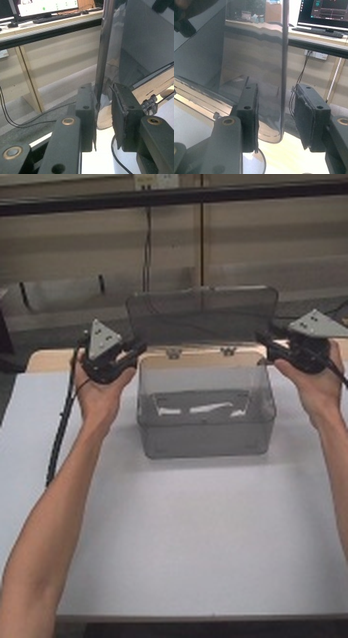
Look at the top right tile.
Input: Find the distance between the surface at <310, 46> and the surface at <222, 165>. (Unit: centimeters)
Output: approximately 90.5cm
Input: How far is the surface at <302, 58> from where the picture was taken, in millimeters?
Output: approximately 1255mm
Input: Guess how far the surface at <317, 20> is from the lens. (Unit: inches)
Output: approximately 56.8in
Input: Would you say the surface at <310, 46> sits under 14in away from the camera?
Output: no
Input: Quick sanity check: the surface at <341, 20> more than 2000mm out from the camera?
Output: no
